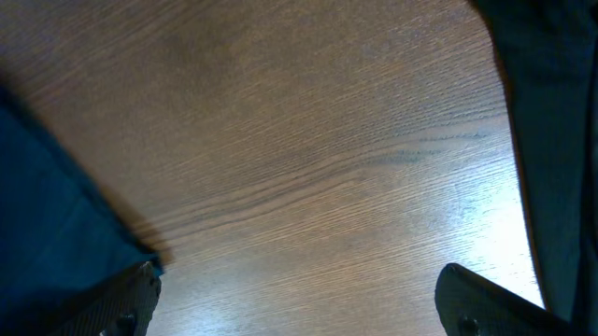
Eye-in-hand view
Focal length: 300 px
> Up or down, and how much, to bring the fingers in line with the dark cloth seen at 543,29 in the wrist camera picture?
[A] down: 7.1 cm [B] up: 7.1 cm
[B]
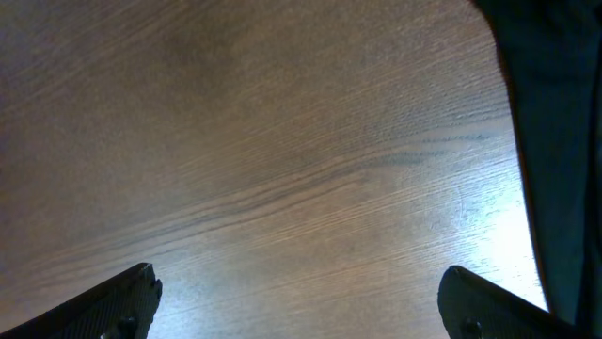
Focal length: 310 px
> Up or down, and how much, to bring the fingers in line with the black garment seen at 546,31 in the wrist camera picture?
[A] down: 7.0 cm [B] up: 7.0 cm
[B]
